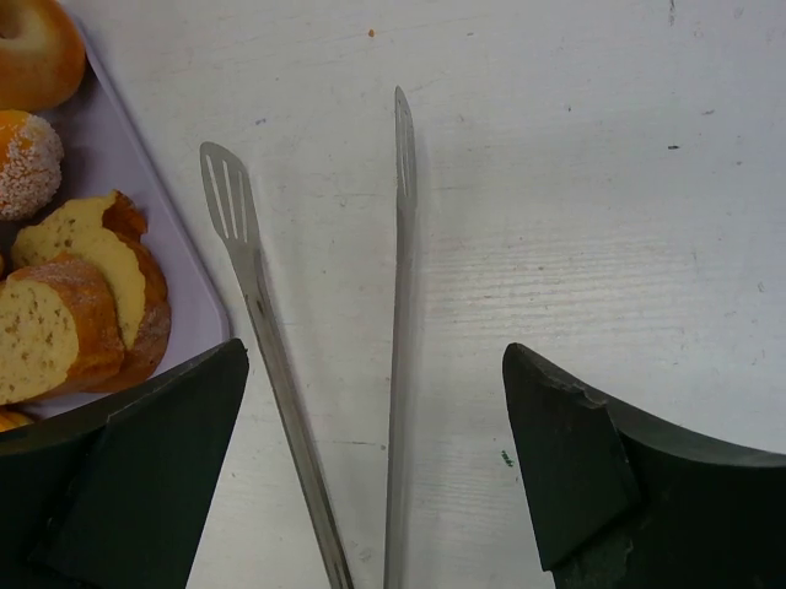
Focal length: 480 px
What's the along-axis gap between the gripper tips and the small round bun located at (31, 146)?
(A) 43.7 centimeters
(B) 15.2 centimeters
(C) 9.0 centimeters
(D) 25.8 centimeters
(B)
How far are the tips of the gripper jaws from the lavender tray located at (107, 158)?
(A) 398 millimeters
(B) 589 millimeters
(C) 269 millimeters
(C)
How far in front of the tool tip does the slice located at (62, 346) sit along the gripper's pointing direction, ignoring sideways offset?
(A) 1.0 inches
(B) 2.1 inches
(B)
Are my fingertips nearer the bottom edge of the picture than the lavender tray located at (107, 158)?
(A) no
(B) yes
(B)
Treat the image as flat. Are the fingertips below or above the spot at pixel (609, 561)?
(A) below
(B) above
(B)
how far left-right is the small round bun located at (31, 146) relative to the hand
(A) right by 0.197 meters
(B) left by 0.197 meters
(B)
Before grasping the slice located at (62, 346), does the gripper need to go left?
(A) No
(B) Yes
(B)
